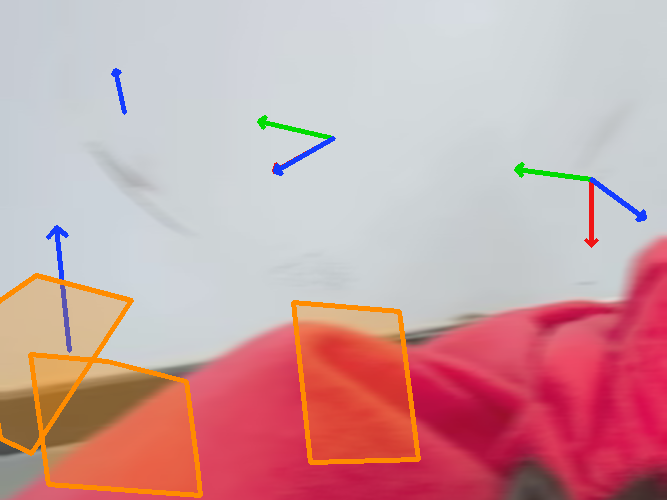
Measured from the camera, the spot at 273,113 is 43.8 cm away.
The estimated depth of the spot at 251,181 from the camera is 46.2 cm.
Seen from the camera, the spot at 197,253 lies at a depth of 48.5 cm.
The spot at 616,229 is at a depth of 53.6 cm.
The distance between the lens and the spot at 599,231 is 53.6 cm.
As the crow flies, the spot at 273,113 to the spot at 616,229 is 23.3 cm.
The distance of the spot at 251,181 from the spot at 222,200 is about 1.8 cm.
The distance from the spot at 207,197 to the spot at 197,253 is 3.7 cm.
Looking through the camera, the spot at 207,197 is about 46.2 cm away.
